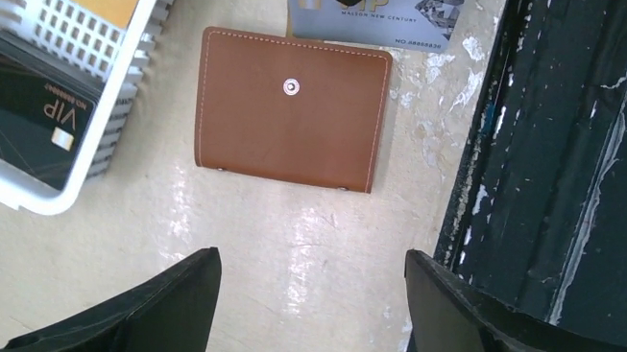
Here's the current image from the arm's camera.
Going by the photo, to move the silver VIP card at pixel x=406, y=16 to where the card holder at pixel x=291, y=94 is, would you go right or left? Left
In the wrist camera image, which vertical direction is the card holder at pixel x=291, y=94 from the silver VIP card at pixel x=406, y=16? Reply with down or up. Down
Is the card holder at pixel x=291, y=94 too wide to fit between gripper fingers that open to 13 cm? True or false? False
